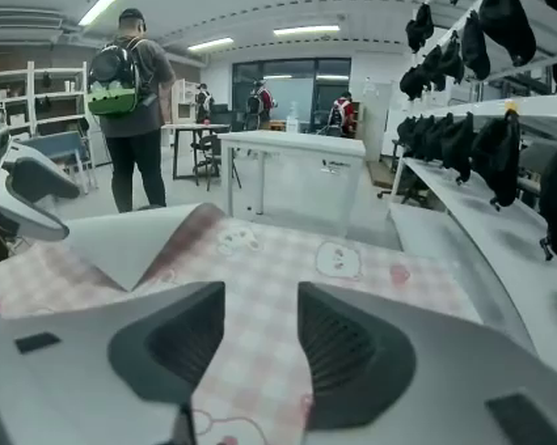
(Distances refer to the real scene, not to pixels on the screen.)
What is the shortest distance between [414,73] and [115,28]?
15.952 ft

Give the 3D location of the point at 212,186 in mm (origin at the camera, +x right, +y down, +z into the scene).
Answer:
(-819, -437, 2343)

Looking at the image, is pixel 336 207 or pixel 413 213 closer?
pixel 413 213

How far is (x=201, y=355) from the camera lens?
8.2cm

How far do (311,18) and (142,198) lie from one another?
4.04 metres

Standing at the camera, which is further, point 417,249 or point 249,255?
point 417,249

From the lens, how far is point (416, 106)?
1.24m

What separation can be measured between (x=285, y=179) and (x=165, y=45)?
4.37m

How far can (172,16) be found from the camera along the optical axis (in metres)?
2.06

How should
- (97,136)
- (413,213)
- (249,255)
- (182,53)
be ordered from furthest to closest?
(182,53), (97,136), (413,213), (249,255)

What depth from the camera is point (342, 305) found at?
8.8 centimetres

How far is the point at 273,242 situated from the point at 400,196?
2498 millimetres

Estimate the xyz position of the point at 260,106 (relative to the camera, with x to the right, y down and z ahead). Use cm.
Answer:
(-33.1, -223.3, 336.7)

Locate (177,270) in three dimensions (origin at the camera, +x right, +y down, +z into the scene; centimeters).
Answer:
(-15.0, 7.7, 27.9)

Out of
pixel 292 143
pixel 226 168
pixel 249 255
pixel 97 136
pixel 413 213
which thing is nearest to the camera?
pixel 249 255

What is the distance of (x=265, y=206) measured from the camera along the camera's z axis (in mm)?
2005

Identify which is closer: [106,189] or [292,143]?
[292,143]

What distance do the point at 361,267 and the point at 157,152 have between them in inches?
57.44

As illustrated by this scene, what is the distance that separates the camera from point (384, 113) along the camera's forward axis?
3.61 meters

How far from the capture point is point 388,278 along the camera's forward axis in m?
0.30

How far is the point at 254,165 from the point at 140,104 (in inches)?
99.59

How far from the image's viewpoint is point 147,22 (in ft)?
6.83

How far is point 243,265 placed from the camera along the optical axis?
307 mm
